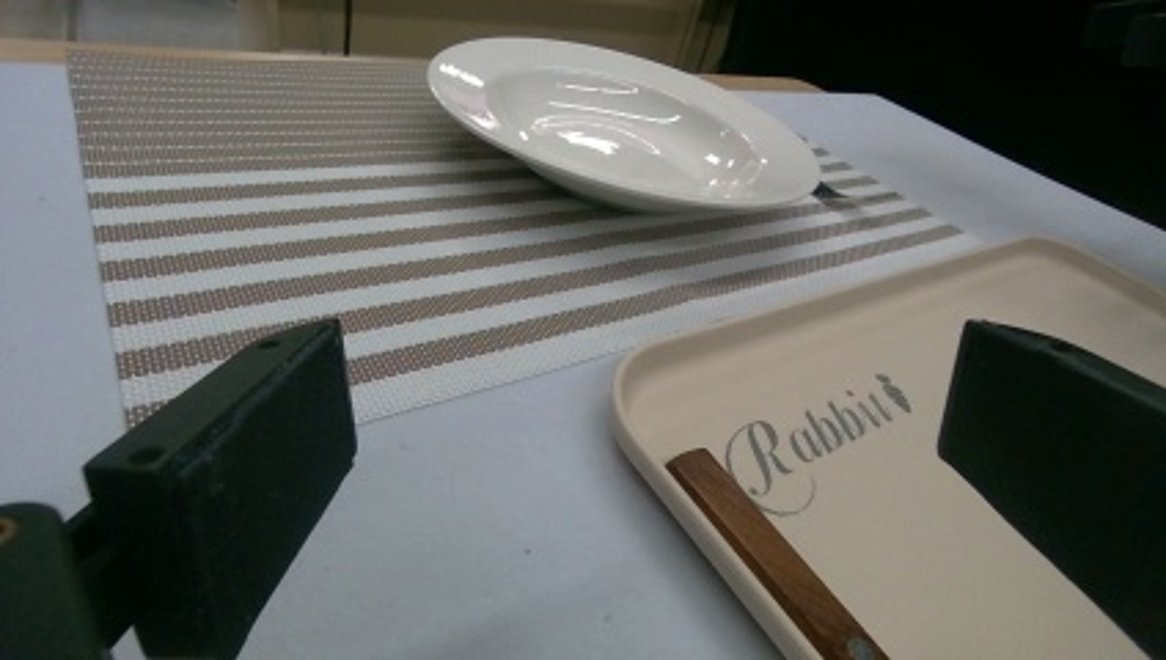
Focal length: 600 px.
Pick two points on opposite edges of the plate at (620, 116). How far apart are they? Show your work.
True size ~ 20.4 cm
Edges: (427, 69), (816, 189)
Apparent size = sqrt((816 - 427)**2 + (189 - 69)**2) = 407 px
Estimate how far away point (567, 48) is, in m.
0.389
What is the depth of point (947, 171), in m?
0.503
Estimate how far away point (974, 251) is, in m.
0.336
